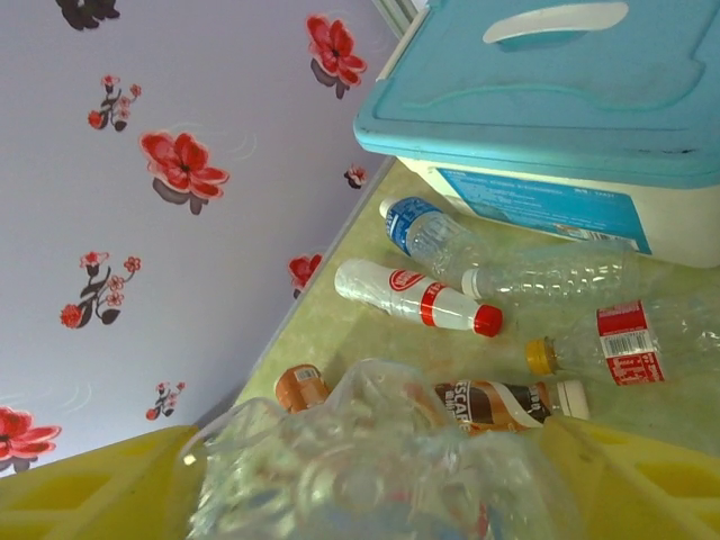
The z-distance from the camera to the point at column 90, row 498 is 0.07m.
The z-distance from the camera to the point at column 188, row 47 is 0.53m.
The z-distance from the camera to the point at column 223, row 403 is 0.71m.
The z-distance from the camera to the point at column 99, row 470 is 0.07m.
